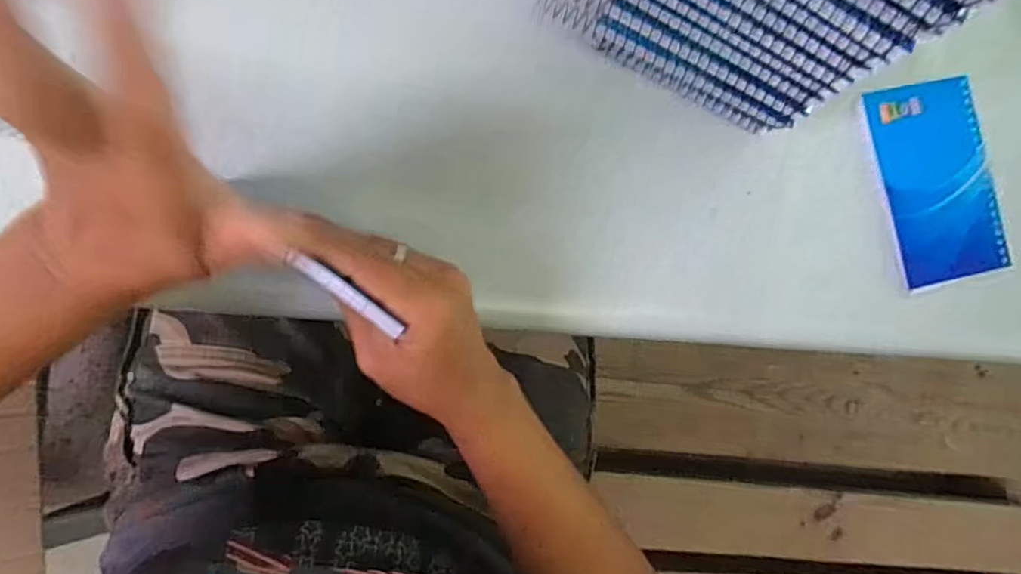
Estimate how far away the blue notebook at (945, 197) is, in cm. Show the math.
Edge pixels: (911, 84), (960, 280)
Actual size ≈ 13.1 cm
Size in the image = √((960 - 911)² + (280 - 84)²) = 202 px
Focal length ≈ 600 px
Distance from the camera = focal length × actual size / size in the image = 600 × 13.1 / 202 = 38.9 cm
